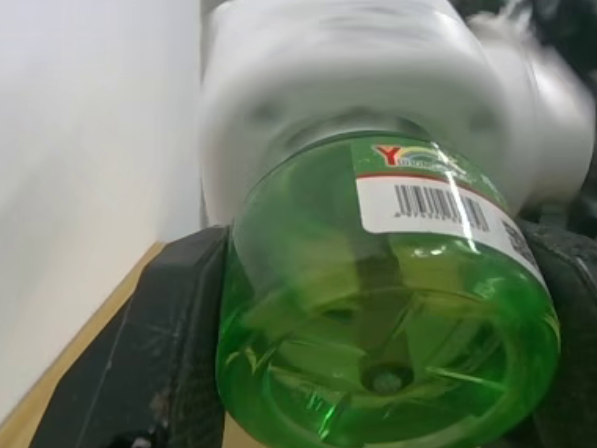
The 3D distance between pixel <38, 46> and pixel <217, 343> comes to 12.9 in.
Given pixel <340, 55> and pixel <222, 335>, the farther one from the lens is pixel <340, 55>.
Of pixel <38, 46> and pixel <168, 348>, the one nearer the lens is pixel <168, 348>.
Pixel <421, 58> lies at roughly 4.0 in from the camera.
In this image, the depth of pixel <217, 343> is roughly 3.0 in.
